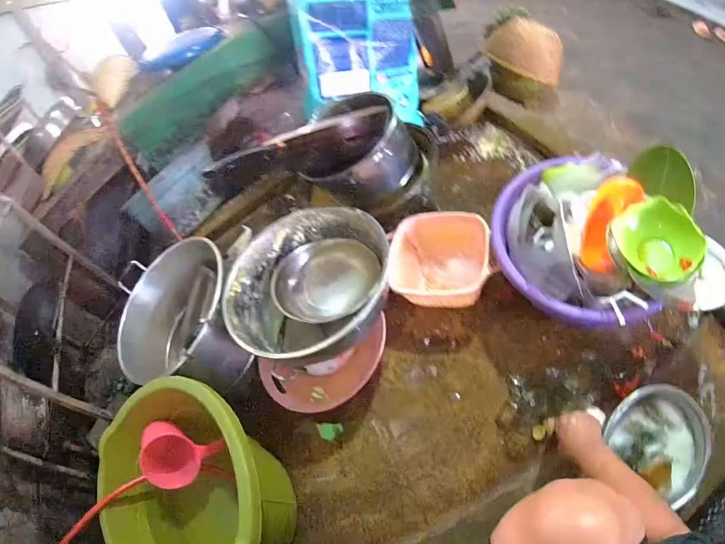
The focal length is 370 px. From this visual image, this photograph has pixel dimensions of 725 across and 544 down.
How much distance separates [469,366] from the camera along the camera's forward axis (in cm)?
75.4

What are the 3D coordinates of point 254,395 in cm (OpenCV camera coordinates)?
(-27.5, 30.1, 86.6)

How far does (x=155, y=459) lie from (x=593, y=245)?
959 mm

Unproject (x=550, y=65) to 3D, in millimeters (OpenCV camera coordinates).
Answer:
(639, -756, 1050)

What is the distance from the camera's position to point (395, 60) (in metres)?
1.05

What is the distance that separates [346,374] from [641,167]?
2.631 ft

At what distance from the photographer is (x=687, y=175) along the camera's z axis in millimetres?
505

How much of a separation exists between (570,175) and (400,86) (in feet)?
2.05

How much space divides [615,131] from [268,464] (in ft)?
4.81

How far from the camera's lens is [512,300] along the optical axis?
0.81 metres

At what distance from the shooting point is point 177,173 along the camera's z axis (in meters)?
1.17

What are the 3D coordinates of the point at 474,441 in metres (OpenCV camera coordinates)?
(0.221, 0.340, 0.665)

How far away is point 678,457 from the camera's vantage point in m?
0.43

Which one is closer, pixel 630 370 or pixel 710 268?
pixel 710 268

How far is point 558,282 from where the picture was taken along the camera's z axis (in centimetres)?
58.7

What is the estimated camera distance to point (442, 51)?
4.104 ft

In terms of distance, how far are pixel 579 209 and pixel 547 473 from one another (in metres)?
0.53

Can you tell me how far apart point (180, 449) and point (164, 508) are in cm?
22.0

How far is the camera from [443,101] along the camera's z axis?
1.16m
